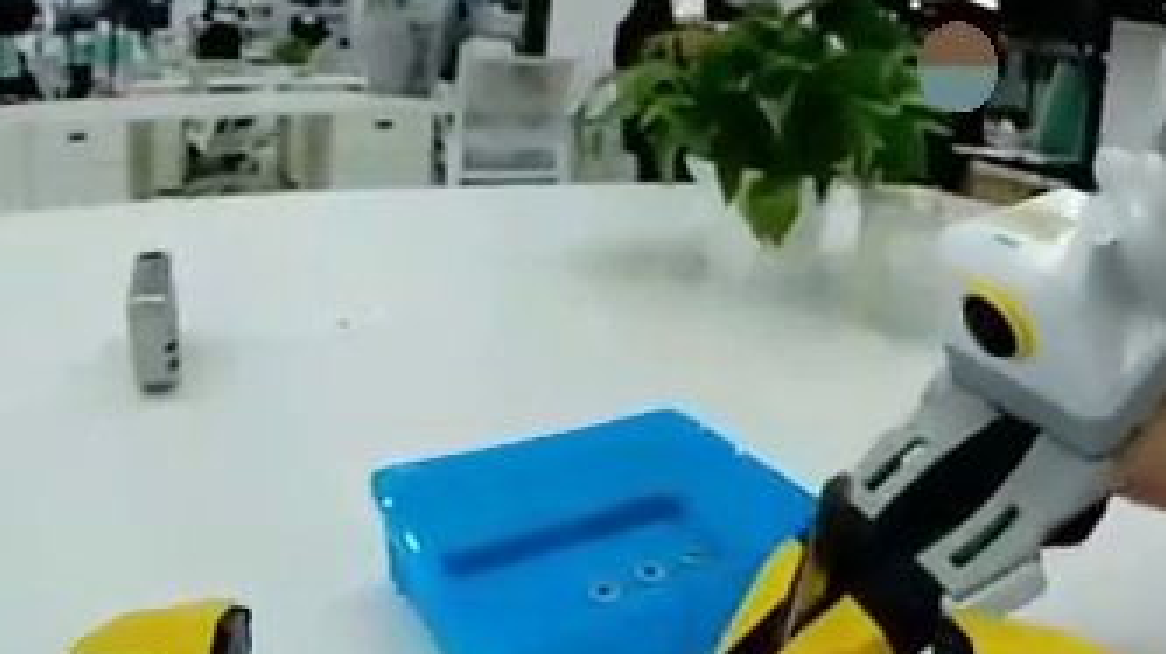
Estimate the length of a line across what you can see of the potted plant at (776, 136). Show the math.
Actual size ≈ 24.3 cm
Edges: (736, 22), (812, 240)
Apparent size = √((812 − 736)² + (240 − 22)²) = 231 px
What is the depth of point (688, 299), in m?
0.733
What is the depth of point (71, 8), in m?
3.905
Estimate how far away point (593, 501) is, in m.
0.356
